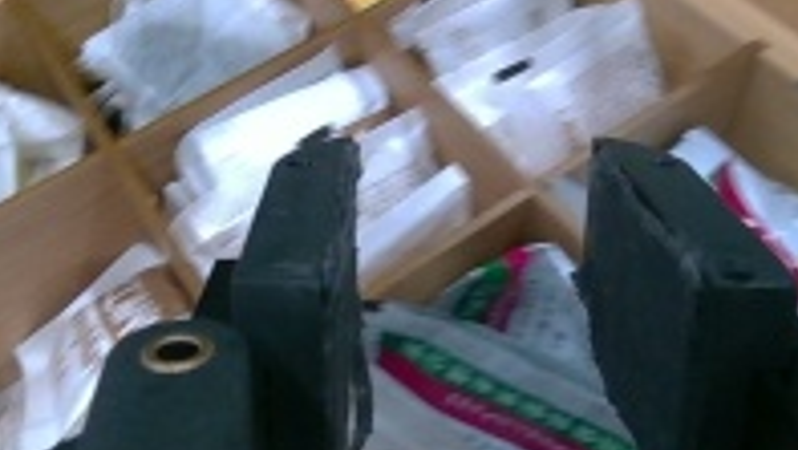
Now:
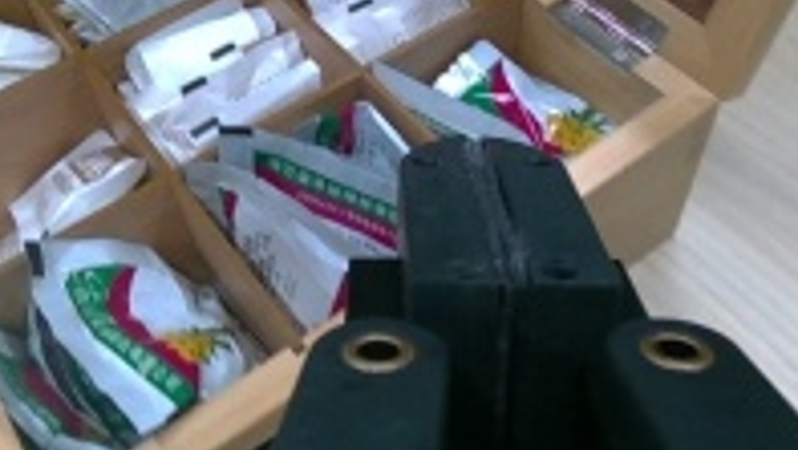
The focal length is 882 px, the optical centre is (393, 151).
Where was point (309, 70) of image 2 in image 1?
[452, 183]
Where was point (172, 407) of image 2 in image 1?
out of view
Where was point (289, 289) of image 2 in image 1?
out of view
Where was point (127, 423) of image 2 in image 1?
out of view
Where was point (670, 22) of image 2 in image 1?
out of view
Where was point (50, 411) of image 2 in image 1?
out of view
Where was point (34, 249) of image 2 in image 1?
out of view
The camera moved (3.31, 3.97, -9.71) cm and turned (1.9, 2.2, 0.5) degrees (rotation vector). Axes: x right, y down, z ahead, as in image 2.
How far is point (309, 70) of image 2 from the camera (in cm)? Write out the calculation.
Same point in image 1: (452, 183)
Lens distortion: small
Without the rotation = (452, 183) rotated by (-1.9, -2.2, -0.5) degrees = (419, 212)
Shift in y = 212 - 70 = 142 px
Pixels from centre = 212 - 151 = 61 px
Depth = (focal length × move down - pixels from centre × move ahead) / shift = (882 × 3.97 - 61 × (-9.71)) / 142 = (3501.54 - (-592.31)) / 142 = 4093.85 / 142 = 28.8 cm
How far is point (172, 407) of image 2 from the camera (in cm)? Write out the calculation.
Same point in image 1: out of view, so can't triangulate
Estimated depth ≈ 21.1 cm
